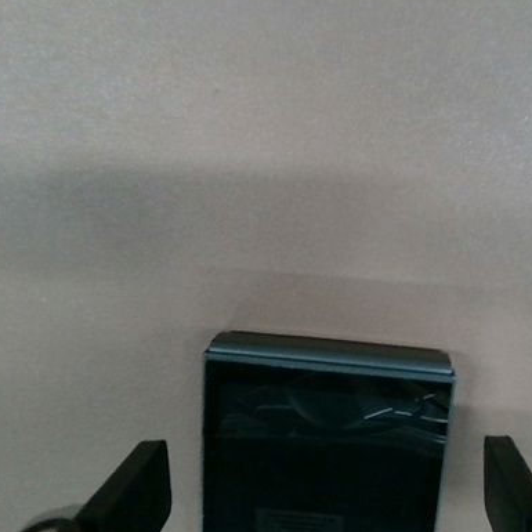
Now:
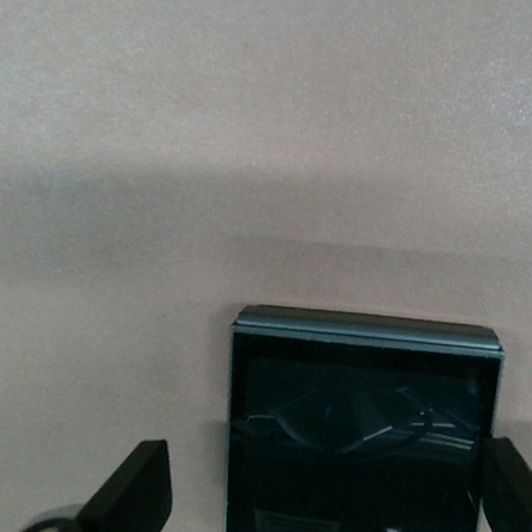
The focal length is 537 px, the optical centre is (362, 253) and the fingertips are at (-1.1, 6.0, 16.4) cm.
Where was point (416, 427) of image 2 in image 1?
[379, 440]
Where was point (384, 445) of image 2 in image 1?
[354, 453]
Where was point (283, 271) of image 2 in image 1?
[254, 302]
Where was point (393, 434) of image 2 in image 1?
[358, 447]
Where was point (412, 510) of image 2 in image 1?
[374, 522]
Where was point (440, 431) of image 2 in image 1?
[404, 438]
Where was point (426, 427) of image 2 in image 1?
[388, 440]
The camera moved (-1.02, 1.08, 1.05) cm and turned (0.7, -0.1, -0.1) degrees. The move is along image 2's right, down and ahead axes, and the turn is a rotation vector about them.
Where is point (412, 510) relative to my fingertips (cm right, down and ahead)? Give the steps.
Same point in image 1: (374, 522)
Lens distortion: small
Without the rotation = (374, 522) rotated by (-0.7, 0.1, 0.1) degrees = (375, 530)
Disparity in x = 375 - 412 = -37 px
Pixels from centre = 375 - 362 = 13 px
Depth = (focal length * move right - pixels from centre * move ahead) / disparity = (537 * (-1.02) - 13 * 1.05) / (-37) = (-547.74 - 13.65) / (-37) = -561.39 / (-37) = 15.2 cm
Right of the camera = (x - centre x) * depth / focal length = (412 - 362) * 15.2 / 537 = 1.4 cm
Down from the camera = (y - centre y) * depth / focal length = (510 - 253) * 15.2 / 537 = 7.3 cm
From the fingertips = (right, down, depth) - fingertips = (1.4, 7.3, 15.2) - (-1.1, 6.0, 16.4) = (2.5, 1.3, -1.2) cm
Between the fingers? maybe
